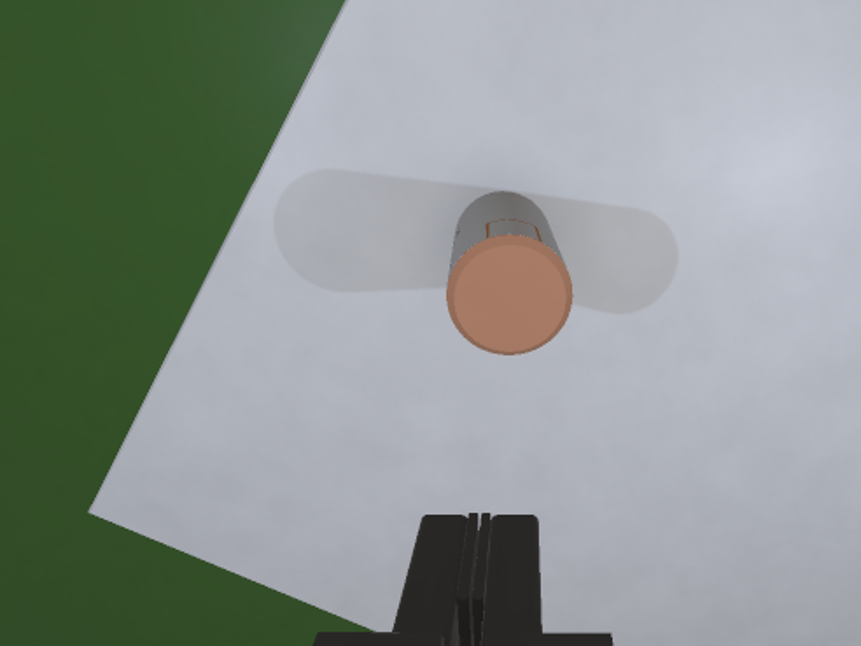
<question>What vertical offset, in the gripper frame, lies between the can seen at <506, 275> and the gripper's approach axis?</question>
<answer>up: 0.6 inches</answer>
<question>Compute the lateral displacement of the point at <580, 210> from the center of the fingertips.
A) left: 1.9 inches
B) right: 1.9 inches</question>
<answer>B) right: 1.9 inches</answer>
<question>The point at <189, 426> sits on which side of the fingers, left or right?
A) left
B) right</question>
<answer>A) left</answer>
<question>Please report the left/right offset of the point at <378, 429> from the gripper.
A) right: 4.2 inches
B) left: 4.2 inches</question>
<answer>B) left: 4.2 inches</answer>
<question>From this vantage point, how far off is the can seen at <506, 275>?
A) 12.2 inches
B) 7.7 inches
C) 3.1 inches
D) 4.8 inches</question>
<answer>A) 12.2 inches</answer>
